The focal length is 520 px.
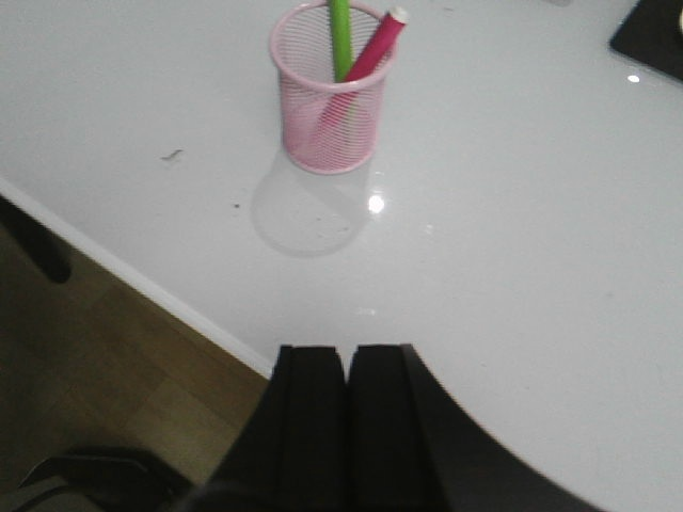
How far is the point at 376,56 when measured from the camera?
36.3cm

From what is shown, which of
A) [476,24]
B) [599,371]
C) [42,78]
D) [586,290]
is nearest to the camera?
[599,371]

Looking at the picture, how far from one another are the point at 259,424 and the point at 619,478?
0.327 m

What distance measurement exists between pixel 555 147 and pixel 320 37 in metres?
0.220

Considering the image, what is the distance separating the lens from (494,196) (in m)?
0.428

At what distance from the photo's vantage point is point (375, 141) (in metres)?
0.443

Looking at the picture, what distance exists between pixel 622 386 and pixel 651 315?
6.2cm

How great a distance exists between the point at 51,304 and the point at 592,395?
1149 mm

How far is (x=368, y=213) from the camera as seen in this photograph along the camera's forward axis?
0.416m

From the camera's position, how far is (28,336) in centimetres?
113.7

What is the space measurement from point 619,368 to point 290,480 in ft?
1.160

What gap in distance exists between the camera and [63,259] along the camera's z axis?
1.165 meters

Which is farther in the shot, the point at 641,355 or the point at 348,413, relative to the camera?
the point at 641,355

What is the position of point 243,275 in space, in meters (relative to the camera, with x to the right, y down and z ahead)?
(-0.069, 0.024, 0.387)

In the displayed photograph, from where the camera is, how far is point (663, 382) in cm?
35.9

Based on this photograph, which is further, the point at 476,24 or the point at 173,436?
the point at 173,436

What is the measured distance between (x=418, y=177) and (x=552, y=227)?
0.366ft

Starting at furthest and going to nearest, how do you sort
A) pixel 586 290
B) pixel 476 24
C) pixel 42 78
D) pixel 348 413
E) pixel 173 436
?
pixel 173 436 → pixel 476 24 → pixel 42 78 → pixel 586 290 → pixel 348 413

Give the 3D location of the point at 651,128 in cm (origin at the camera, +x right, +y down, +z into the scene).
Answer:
(27.6, -10.2, 46.8)

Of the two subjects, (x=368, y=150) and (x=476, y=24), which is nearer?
(x=368, y=150)

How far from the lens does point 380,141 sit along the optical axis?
1.480ft

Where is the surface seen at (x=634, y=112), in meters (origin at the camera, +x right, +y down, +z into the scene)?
(0.266, -0.118, 0.476)

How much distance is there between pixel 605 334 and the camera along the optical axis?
1.229ft
